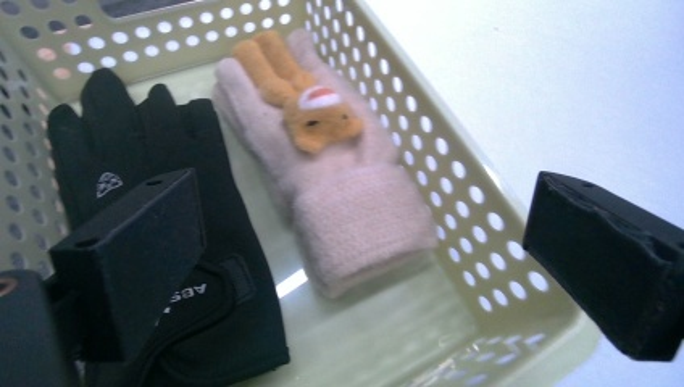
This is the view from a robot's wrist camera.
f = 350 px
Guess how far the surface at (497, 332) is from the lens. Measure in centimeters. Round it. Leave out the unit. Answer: 18
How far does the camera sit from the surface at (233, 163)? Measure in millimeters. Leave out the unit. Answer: 236
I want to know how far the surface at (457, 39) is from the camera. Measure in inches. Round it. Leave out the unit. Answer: 13
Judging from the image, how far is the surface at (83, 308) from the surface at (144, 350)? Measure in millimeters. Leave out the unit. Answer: 115
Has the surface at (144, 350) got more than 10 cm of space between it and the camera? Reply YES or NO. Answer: YES
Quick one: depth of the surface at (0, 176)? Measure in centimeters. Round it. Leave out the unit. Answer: 16
